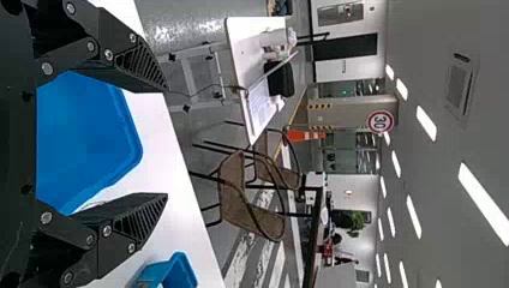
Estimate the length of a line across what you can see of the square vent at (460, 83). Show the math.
Actual span ≈ 83.5 cm
Endpoints: (455, 116), (465, 55)
Span in pixels = √((465 − 455)² + (116 − 55)²) = 62 px
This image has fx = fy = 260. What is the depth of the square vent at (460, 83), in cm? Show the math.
Depth = focal length × actual span / span in pixels = 260 × 83.5 / 62 = 350.2 cm
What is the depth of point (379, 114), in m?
4.68
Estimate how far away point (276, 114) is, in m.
4.89
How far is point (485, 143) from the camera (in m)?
3.03
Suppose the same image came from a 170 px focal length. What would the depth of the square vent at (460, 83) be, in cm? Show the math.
Depth = focal length × actual span / span in pixels = 170 × 83.5 / 62 = 229.0 cm
